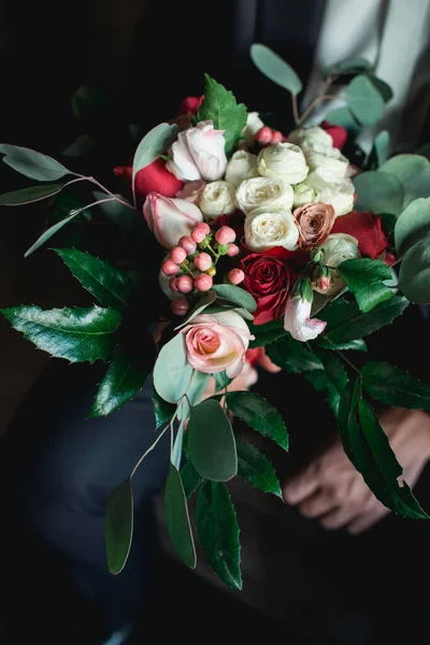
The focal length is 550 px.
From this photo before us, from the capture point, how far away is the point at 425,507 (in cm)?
71

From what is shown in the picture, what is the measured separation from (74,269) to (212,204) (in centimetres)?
13

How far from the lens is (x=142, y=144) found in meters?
0.48

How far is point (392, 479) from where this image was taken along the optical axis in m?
0.45

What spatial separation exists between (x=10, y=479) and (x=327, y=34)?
0.74 metres

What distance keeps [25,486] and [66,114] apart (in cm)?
72

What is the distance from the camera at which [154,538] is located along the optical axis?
0.91 metres

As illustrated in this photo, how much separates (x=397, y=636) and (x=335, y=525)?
0.16 metres

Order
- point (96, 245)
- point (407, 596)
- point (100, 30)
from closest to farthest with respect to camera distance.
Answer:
point (96, 245) < point (407, 596) < point (100, 30)

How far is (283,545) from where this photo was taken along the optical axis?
0.84 m

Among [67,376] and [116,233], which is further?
[67,376]

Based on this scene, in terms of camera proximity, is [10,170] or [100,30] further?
[100,30]

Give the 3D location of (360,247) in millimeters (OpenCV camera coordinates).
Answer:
(127, -65, 475)

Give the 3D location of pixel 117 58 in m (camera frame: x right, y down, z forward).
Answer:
(-0.20, -0.55, 1.14)

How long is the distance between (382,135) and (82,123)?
0.39 meters

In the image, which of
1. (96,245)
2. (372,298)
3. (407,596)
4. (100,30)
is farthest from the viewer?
(100,30)

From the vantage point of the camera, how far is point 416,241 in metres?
0.48

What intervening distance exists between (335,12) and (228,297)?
1.59 feet

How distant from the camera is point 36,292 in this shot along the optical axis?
1.07m

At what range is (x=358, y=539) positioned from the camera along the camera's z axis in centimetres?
80

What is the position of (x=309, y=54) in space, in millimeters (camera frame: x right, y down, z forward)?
(125, -356, 724)

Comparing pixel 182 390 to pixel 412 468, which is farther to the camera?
pixel 412 468

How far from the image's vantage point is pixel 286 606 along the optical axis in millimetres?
827
